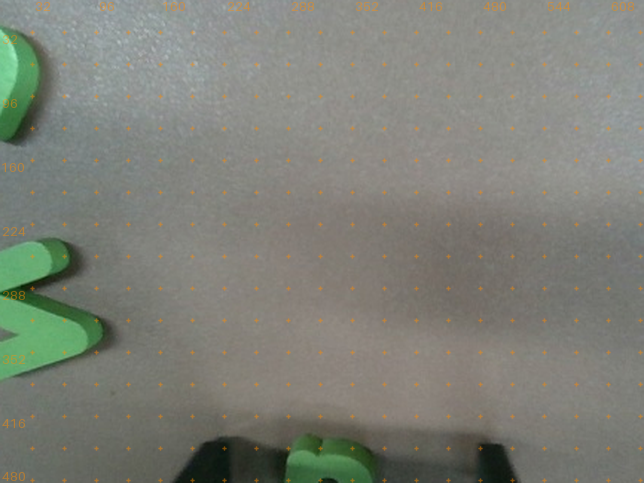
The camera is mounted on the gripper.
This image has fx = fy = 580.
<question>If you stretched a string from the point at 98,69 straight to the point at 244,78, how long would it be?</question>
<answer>around 1.4 inches</answer>
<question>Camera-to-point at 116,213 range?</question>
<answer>around 5.9 inches</answer>
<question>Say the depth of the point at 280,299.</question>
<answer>around 5.8 inches</answer>
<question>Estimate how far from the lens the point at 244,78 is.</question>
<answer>around 5.5 inches</answer>
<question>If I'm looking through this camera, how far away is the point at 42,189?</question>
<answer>around 5.9 inches</answer>
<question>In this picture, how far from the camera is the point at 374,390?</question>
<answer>around 5.9 inches</answer>
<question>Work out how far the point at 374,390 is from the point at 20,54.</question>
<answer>around 4.5 inches</answer>
